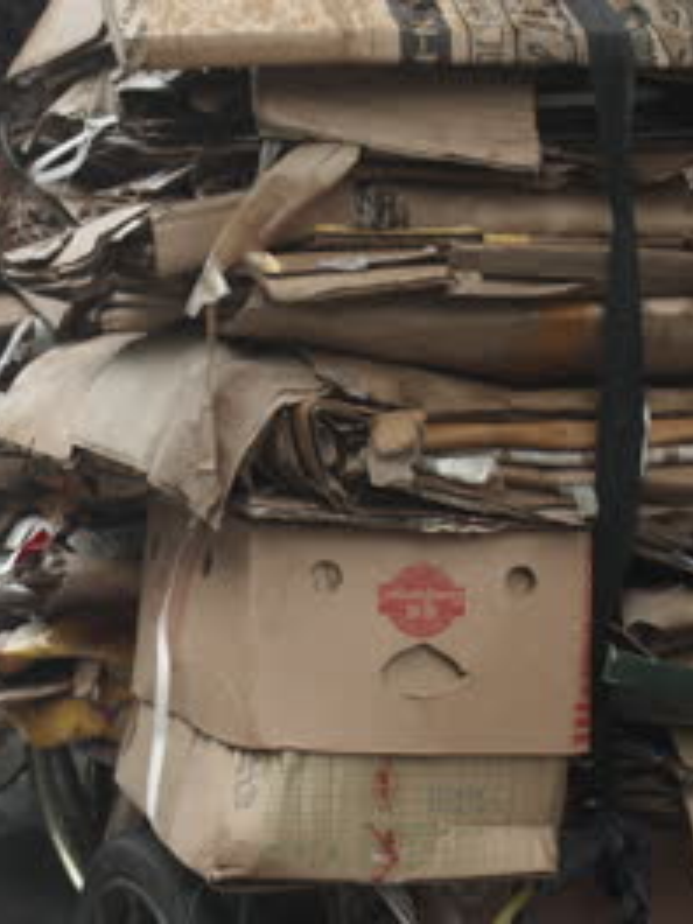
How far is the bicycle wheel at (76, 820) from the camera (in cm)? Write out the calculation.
Edges: (54, 747), (79, 892)
True size ≈ 36.3 cm
Size in pixels = √((79 - 54)² + (892 - 747)²) = 147 px
Focal length ≈ 2010 px
Depth = focal length × true size / size in pixels = 2010 × 36.3 / 147 = 496.3 cm
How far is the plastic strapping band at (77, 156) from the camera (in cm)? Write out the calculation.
Edges: (33, 183), (118, 117)
True size ≈ 18.8 cm
Size in pixels = √((118 - 33)² + (183 - 117)²) = 108 px
Depth = focal length × true size / size in pixels = 2010 × 18.8 / 108 = 349.9 cm
